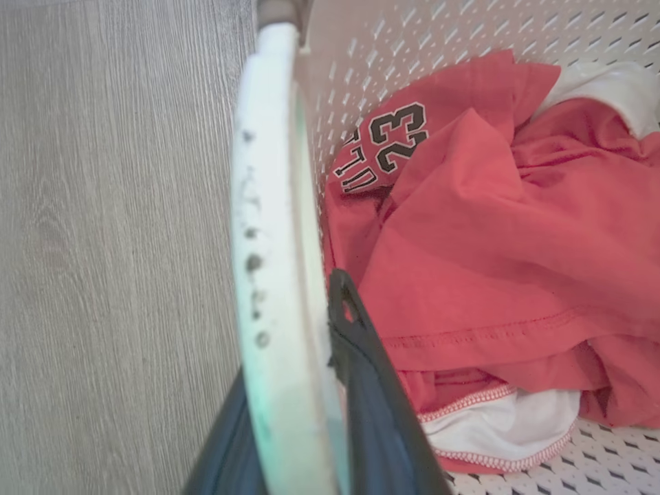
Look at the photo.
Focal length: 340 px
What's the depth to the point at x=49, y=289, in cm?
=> 32.8 centimetres
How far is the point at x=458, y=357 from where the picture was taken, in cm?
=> 14.6 centimetres
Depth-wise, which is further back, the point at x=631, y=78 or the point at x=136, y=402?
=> the point at x=136, y=402
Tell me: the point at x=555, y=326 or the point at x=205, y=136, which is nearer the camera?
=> the point at x=555, y=326
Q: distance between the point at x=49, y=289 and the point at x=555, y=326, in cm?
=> 42.3 centimetres
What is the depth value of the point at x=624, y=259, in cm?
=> 13.2 centimetres
